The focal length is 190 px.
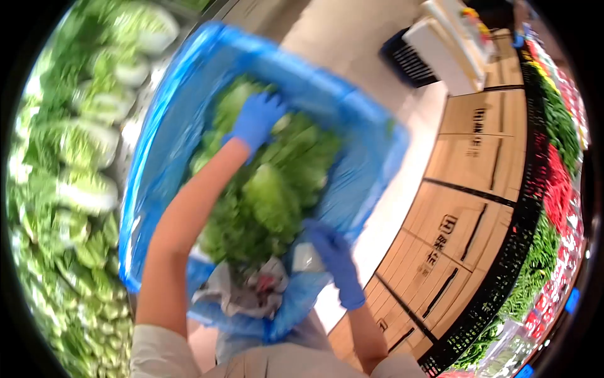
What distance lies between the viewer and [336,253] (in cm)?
28.5

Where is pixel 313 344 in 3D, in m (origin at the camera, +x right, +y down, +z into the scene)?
(0.034, 0.411, 0.407)

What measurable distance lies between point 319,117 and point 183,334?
51.3 cm

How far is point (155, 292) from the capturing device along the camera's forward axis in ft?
0.497

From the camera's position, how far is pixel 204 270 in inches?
17.72

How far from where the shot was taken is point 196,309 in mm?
354

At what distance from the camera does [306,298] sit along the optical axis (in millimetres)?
364

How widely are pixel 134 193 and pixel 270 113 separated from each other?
313 mm

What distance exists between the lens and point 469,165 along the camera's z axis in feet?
2.795

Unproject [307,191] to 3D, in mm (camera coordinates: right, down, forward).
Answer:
(17, -6, 502)

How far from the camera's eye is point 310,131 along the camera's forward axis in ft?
1.530

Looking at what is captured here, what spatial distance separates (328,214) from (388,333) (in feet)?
3.628

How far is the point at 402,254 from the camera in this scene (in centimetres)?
116.2

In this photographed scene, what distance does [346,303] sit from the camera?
279 mm

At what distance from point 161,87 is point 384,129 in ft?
1.325

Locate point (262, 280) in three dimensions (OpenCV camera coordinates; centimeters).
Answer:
(-10.1, 22.9, 46.6)

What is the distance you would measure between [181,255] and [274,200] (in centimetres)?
25.0

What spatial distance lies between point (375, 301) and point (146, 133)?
148.8 cm
